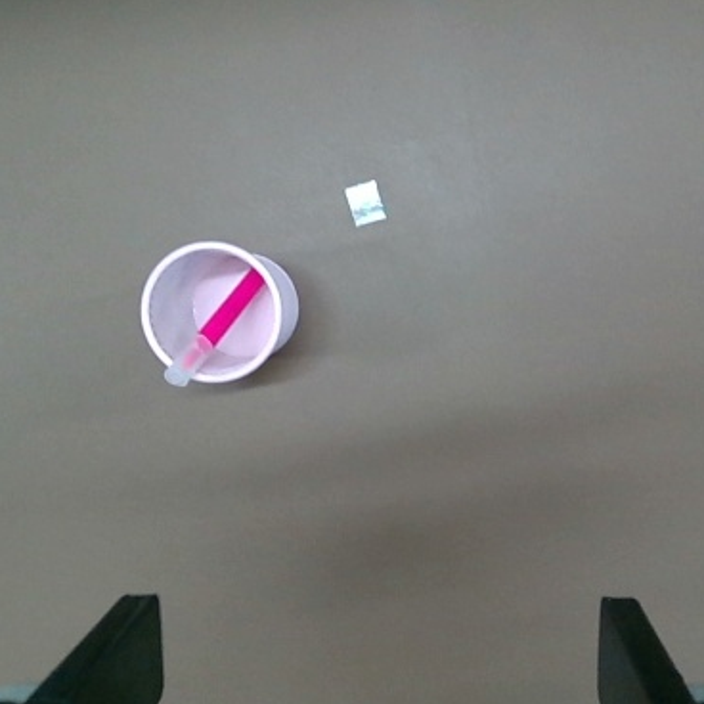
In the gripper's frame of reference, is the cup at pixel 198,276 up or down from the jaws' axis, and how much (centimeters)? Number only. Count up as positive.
7.1

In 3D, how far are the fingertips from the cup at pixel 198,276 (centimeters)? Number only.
42.3

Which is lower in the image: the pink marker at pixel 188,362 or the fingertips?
the fingertips

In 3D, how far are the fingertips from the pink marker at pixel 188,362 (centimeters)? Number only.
34.3

